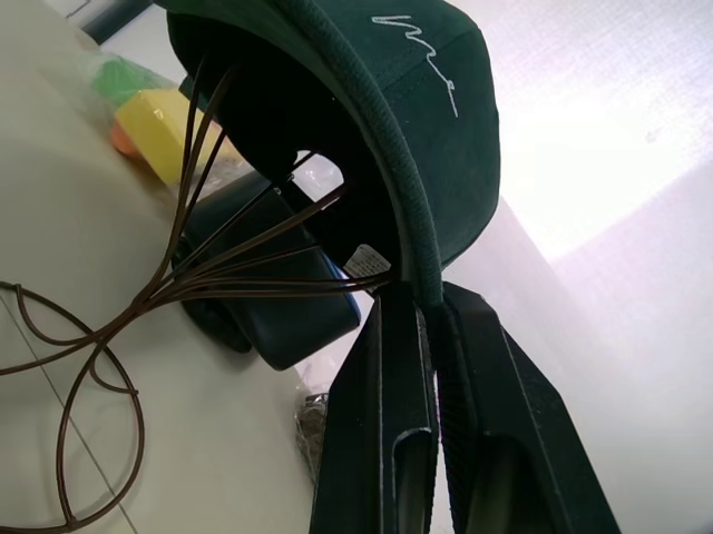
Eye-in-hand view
Range to the spot at pixel column 406, row 397 (centimeters)? Digits only.
=> 6.3
How far does the camera sit from the spot at pixel column 462, row 392 (centimeters)? Digits only.
=> 6.5
closest to cam between the spot at pixel column 147, row 138 and the spot at pixel column 425, row 429?
=> spot at pixel column 425, row 429
From the camera, how far is the spot at pixel column 490, row 358 (centimeters)? Digits only.
=> 6.8
Find the distance between the spot at pixel column 95, row 461 and the camera. (in centimeters) Digits only.
=> 23.5
Between the spot at pixel column 462, row 392 and the spot at pixel column 95, row 461, how far is it (centimeters)? Digits only.
=> 24.6
